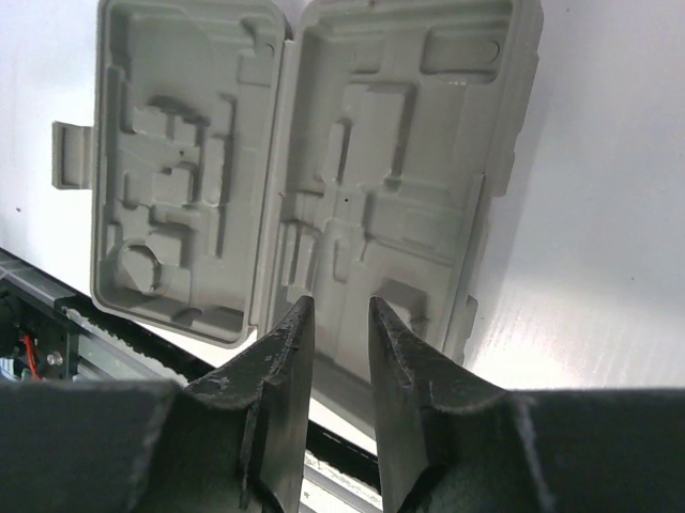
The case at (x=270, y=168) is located 11.4 centimeters from the end effector's fingertips.
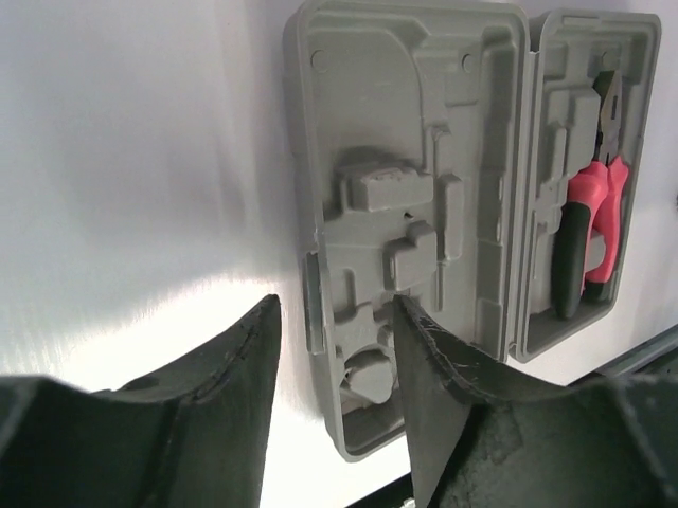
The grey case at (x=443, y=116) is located 10.6 centimeters from the end effector's fingertips.
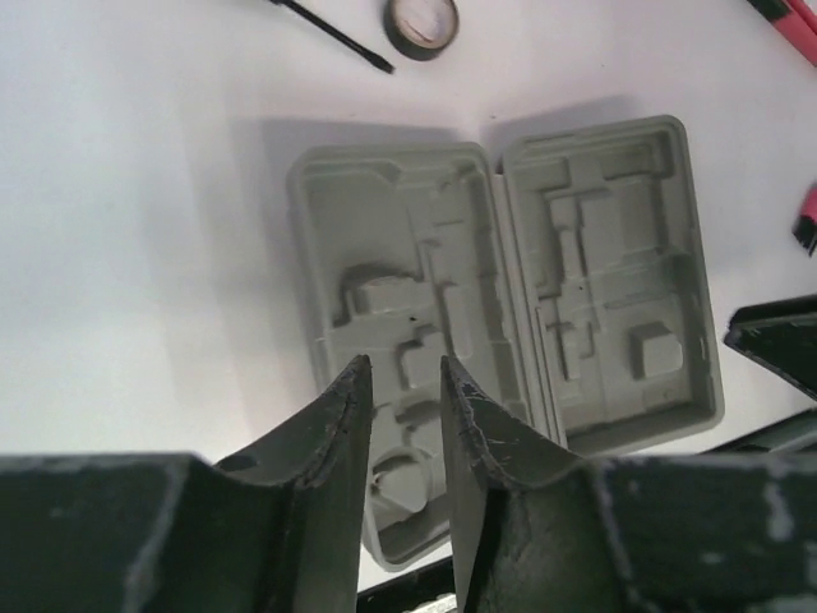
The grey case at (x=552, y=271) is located 18.2 centimeters from the end effector's fingertips.
